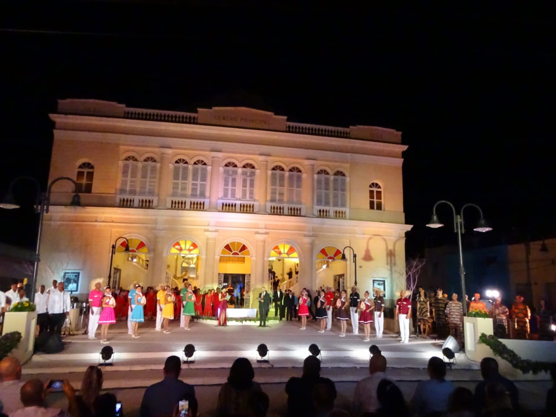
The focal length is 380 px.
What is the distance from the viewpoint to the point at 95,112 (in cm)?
2369

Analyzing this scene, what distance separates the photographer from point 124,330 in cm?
1504

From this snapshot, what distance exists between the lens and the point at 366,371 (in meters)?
10.2

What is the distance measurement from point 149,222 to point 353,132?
48.0ft

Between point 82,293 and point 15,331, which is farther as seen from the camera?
point 82,293

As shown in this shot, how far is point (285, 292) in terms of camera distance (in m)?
20.2

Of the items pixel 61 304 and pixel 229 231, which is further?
pixel 229 231

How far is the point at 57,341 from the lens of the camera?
10.9 m

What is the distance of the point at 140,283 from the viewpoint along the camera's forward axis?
24.1m

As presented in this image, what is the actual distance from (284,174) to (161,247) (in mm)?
8838

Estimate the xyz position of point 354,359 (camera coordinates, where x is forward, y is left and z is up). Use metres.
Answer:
(11.17, -2.23, -4.39)

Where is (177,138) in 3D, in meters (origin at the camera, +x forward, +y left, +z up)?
(23.92, 6.23, 4.38)

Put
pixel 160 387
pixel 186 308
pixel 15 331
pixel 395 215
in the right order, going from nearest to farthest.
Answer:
pixel 160 387 → pixel 15 331 → pixel 186 308 → pixel 395 215

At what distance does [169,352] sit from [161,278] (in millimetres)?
11965

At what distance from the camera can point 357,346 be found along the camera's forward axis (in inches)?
503

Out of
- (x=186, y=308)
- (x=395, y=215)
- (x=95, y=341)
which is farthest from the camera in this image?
(x=395, y=215)

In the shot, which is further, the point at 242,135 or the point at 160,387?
the point at 242,135

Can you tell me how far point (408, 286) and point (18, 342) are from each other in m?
24.8

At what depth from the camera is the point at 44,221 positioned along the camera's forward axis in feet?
72.8

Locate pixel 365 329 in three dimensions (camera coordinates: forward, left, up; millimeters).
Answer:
(14602, -3309, -4589)

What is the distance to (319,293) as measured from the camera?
18188mm

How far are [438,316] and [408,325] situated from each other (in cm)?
173

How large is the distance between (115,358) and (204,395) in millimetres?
3424
